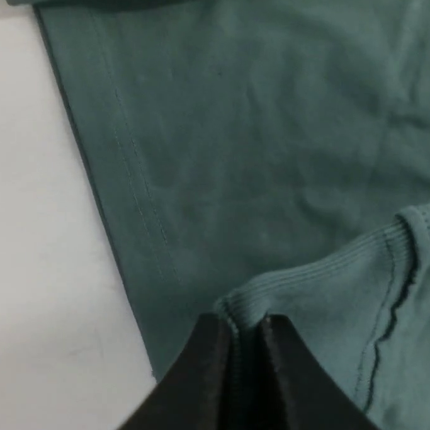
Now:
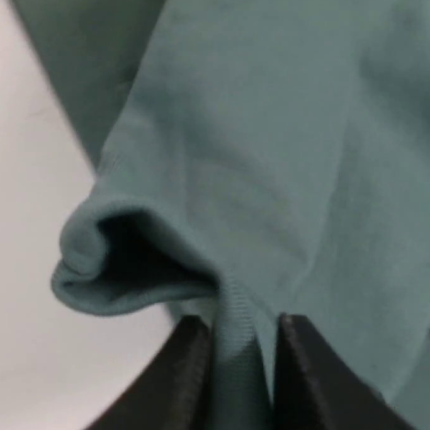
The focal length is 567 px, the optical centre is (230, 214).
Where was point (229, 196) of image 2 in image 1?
out of view
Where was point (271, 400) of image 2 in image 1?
on the gripper
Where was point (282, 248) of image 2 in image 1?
out of view
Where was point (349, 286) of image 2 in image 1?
out of view
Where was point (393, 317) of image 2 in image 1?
out of view
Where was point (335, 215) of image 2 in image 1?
out of view
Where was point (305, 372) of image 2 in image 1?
on the gripper
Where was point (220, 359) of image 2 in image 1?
on the gripper
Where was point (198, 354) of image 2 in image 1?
on the gripper
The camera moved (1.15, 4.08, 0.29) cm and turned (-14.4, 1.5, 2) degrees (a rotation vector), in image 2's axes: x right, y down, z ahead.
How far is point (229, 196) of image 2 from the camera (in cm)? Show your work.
Match in image 1: out of view, so can't triangulate
Depth ≈ 22.4 cm
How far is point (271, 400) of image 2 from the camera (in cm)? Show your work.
Match in image 1: it moves with the camera, so can't triangulate
Depth ≈ 11.2 cm
